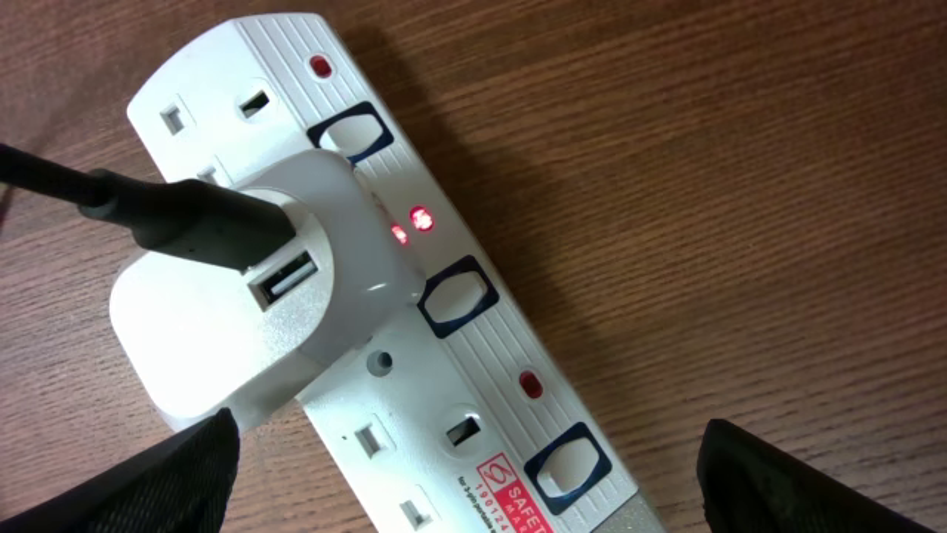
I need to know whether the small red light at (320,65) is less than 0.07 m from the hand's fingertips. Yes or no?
No.
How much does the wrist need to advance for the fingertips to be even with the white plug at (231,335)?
Around 1.4 cm.
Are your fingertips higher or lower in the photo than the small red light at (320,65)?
Lower.
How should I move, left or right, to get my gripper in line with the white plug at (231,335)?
Left.
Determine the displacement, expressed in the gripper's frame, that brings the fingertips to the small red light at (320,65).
Left: 4.4 cm, up: 6.6 cm, forward: 8.0 cm.
